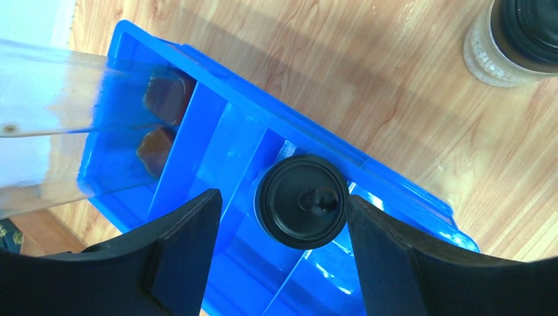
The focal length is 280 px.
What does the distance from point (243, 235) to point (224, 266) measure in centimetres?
4.0

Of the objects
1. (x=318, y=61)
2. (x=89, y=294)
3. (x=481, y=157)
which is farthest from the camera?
(x=318, y=61)

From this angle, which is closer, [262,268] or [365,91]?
[365,91]

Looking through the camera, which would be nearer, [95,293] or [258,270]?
[95,293]

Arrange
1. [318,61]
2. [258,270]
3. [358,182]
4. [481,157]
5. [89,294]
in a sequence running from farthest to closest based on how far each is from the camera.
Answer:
[258,270], [318,61], [481,157], [358,182], [89,294]

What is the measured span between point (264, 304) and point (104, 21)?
1.367 feet

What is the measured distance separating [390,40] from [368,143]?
9.3 cm

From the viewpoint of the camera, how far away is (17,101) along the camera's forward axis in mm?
181

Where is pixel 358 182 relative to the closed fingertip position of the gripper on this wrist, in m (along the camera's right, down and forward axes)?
(0.051, -0.004, 0.044)

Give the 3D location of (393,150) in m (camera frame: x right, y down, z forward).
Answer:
(0.101, -0.010, 0.262)

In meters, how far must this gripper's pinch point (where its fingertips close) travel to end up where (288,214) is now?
0.04

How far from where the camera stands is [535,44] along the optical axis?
0.428 ft

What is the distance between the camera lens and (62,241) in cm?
46.9

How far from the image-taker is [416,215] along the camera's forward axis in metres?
0.18

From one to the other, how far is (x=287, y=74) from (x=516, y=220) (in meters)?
0.24

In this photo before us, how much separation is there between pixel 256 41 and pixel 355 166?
0.18 meters

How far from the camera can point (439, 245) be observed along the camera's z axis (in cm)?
7.9

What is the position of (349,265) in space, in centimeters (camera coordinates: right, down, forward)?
(6.8, 10.8, 29.2)

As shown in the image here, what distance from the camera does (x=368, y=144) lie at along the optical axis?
270mm

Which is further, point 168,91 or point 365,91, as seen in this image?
point 168,91

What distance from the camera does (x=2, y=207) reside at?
0.21 m

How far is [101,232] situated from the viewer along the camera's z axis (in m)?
0.46

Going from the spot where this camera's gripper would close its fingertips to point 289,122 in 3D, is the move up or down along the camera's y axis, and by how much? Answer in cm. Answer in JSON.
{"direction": "up", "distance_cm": 4.7}

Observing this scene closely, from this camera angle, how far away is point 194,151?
322 millimetres

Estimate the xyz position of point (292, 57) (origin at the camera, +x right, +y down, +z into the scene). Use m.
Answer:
(0.009, -0.104, 0.287)

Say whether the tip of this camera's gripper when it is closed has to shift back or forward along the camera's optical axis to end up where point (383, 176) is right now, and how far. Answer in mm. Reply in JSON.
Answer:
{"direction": "forward", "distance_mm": 83}
